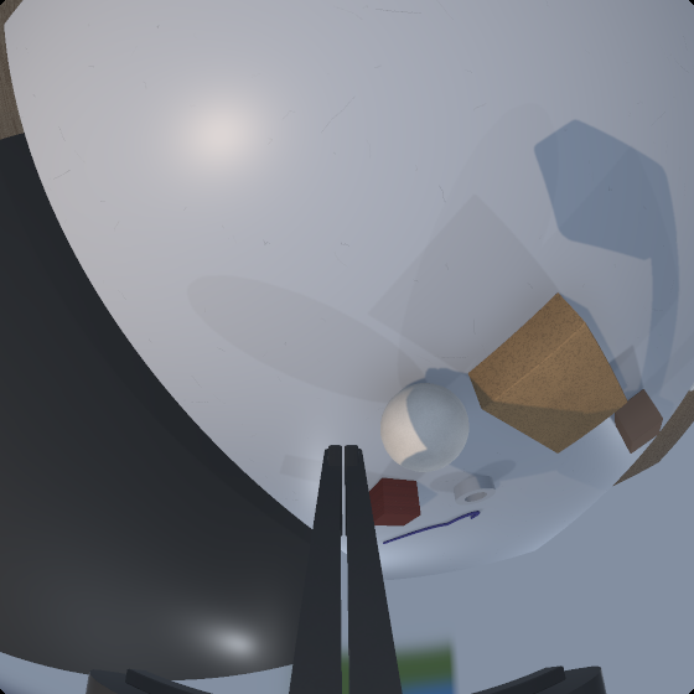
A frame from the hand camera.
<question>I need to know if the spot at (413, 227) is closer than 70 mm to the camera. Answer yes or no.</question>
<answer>No</answer>
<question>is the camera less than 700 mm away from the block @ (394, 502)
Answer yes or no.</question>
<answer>Yes</answer>
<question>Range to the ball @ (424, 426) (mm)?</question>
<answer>183</answer>
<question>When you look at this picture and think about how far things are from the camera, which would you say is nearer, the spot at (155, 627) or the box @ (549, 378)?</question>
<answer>box @ (549, 378)</answer>
